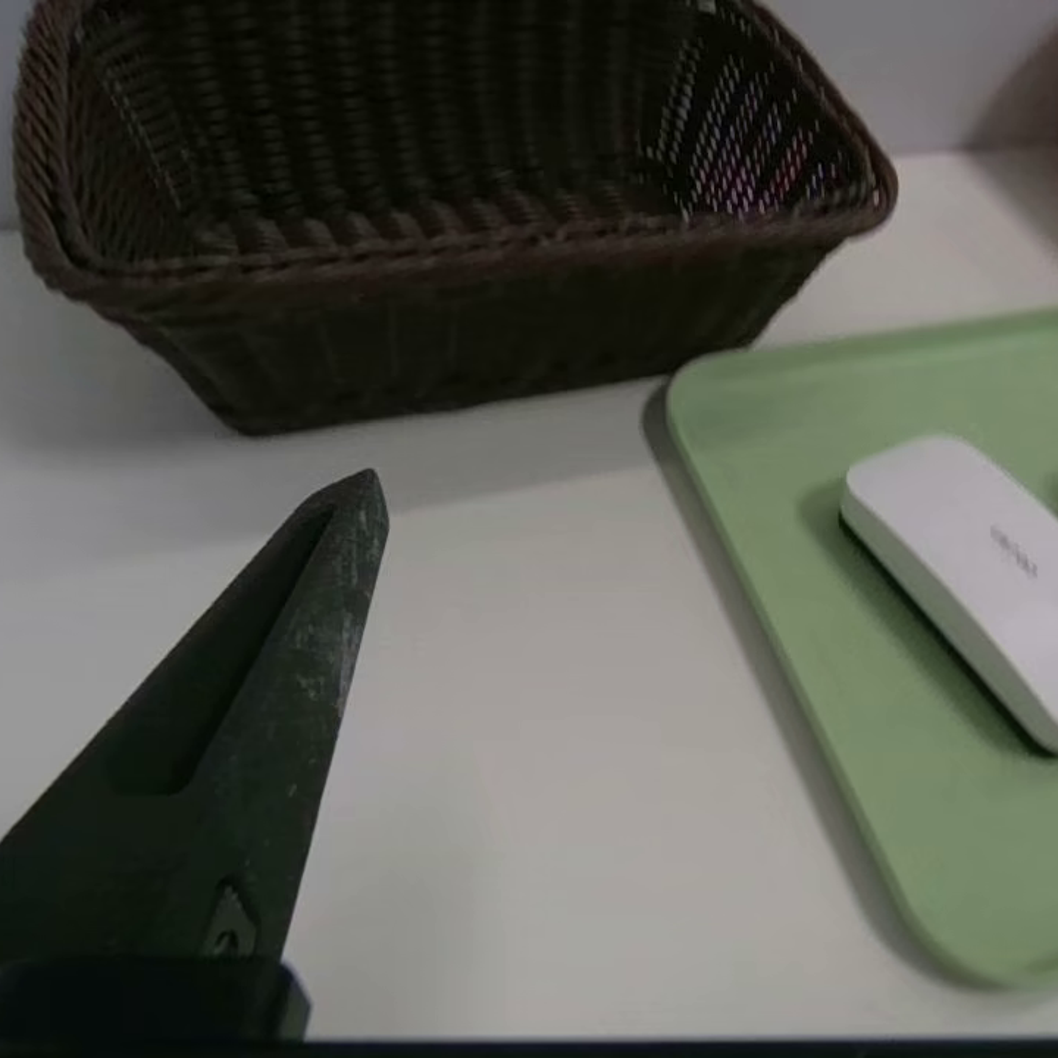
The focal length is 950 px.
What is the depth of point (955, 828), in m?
0.30
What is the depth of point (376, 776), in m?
0.29
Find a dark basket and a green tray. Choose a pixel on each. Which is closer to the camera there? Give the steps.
Dark basket: pixel (409, 203), depth ~ 46.1 cm
Green tray: pixel (1044, 854), depth ~ 29.5 cm
Compare the depths: 29.5 < 46.1
Closer to the camera: green tray
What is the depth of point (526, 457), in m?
0.38
